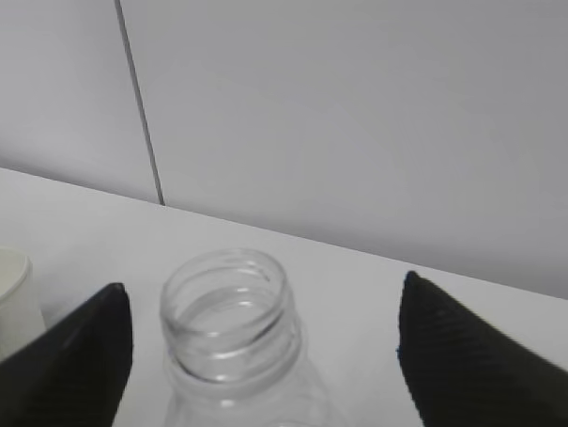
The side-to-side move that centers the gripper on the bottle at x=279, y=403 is 1 centimetre right.
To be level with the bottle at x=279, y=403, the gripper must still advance 10 centimetres.
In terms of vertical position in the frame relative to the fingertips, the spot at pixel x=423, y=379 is further down.
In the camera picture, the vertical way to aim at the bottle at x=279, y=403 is down.
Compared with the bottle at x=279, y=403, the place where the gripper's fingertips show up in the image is higher.
